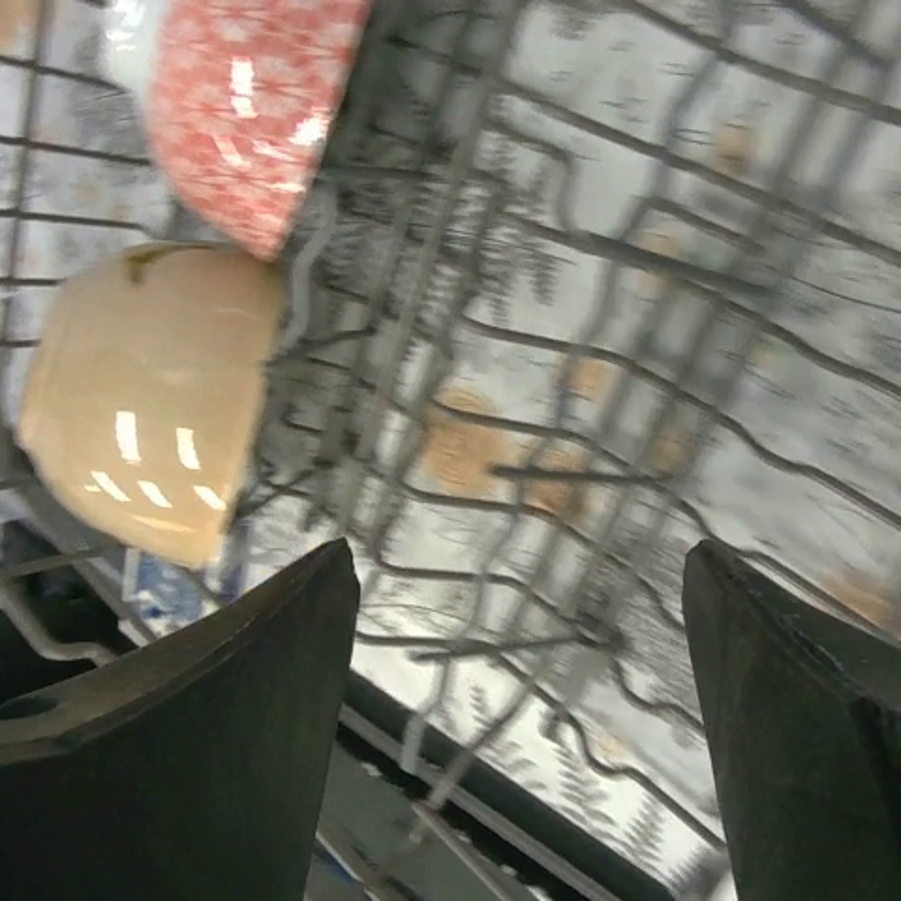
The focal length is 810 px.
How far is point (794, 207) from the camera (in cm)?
21.7
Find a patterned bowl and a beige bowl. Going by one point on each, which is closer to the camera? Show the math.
Patterned bowl: at (229, 66), depth ≈ 19.7 cm
Beige bowl: at (147, 366), depth ≈ 23.9 cm
Comparison: 19.7 < 23.9
Closer: patterned bowl
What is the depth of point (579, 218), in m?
0.253
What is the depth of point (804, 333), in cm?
22.0
